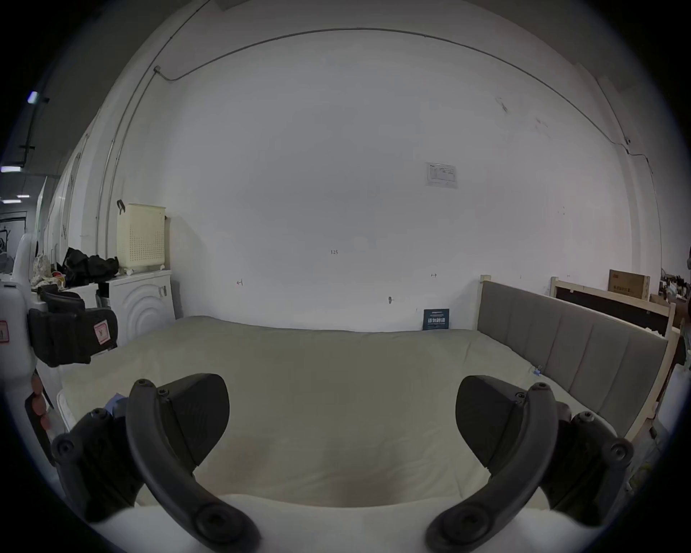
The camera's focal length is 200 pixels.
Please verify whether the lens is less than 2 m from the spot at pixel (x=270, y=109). yep
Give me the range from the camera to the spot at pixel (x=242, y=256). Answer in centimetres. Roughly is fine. 123
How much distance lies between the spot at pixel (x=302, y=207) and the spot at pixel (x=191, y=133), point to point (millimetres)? 1313
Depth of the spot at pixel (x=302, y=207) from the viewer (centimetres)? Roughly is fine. 117
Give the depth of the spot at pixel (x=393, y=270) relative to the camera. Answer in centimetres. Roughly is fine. 119
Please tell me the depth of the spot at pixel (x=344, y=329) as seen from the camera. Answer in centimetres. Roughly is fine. 124
